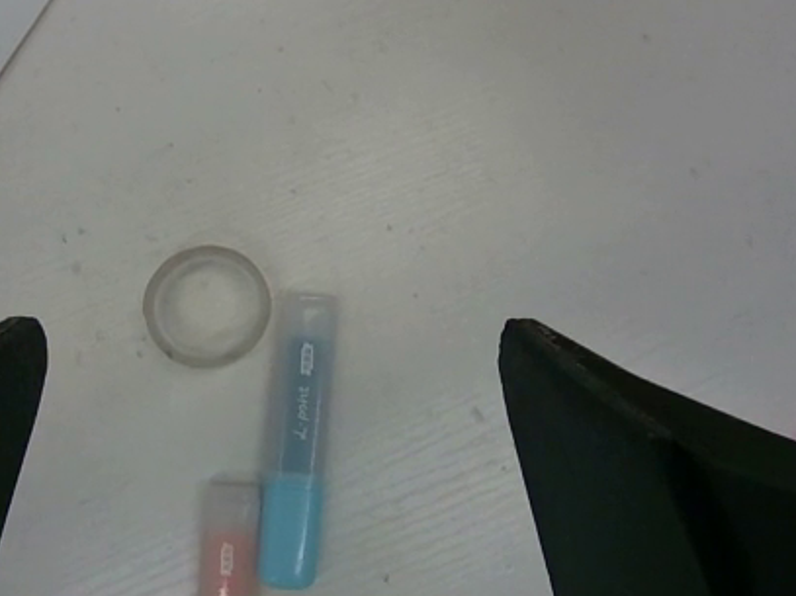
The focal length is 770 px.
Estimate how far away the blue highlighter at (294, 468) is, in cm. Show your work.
Actual size ≈ 11.7 cm
Edges: (287, 589), (306, 294)
Apparent size = sqrt((306 - 287)^2 + (589 - 294)^2) = 296 px
Depth = focal length * actual size / apparent size = 770 * 11.7 / 296 = 30.4 cm
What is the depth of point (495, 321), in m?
0.33
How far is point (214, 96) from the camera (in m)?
0.33
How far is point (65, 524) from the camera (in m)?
0.31
